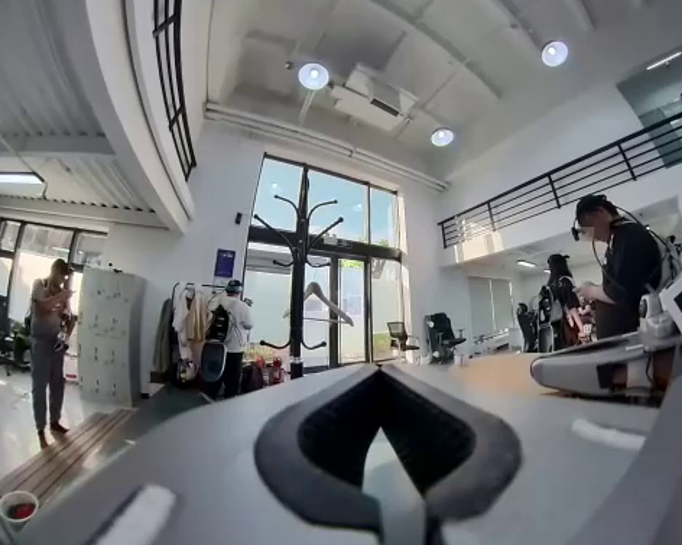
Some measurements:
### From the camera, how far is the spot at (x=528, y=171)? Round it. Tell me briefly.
Roughly 10 feet.

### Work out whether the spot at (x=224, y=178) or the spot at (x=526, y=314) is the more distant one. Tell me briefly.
The spot at (x=224, y=178) is the more distant one.

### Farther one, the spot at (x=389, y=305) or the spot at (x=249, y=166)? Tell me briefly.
The spot at (x=389, y=305), it's more distant.

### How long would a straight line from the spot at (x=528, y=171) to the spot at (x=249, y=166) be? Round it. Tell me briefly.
19 feet or so.

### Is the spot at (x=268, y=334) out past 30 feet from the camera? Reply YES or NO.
NO

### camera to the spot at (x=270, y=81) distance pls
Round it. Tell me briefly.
That's 12 feet.

